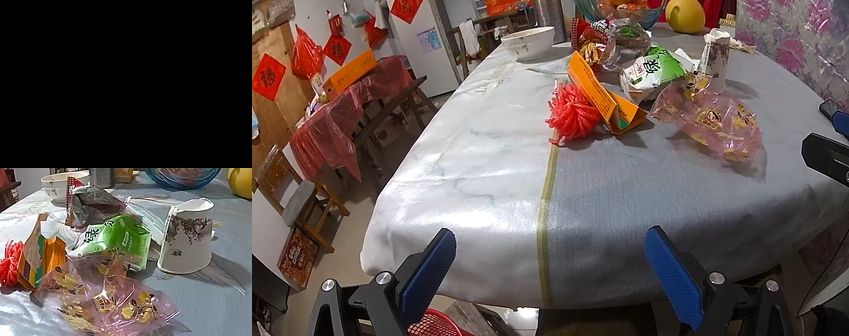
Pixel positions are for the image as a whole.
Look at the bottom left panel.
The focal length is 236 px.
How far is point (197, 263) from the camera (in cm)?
28.5
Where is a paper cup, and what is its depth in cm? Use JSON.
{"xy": [187, 238], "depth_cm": 25.9}
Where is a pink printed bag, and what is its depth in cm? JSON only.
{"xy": [111, 303], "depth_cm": 22.0}
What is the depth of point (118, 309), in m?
0.209
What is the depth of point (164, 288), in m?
0.265
